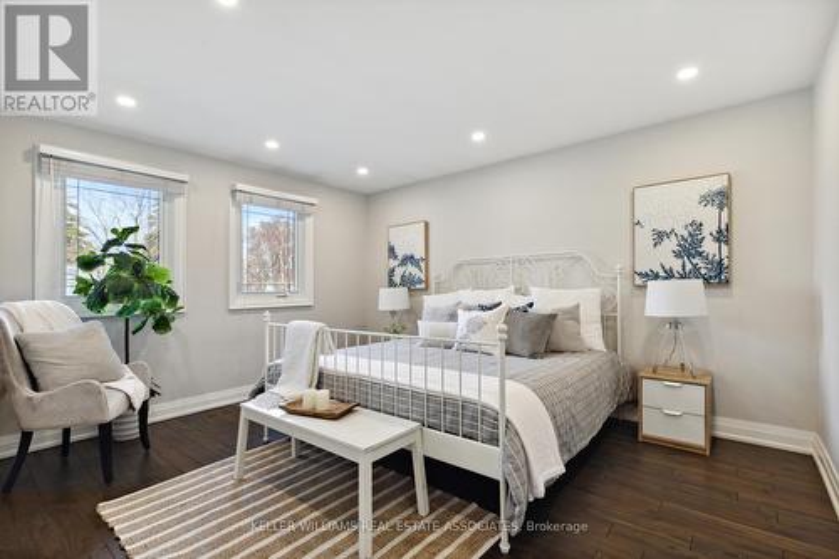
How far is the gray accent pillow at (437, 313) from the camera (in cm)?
375.6
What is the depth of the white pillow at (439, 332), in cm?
356.7
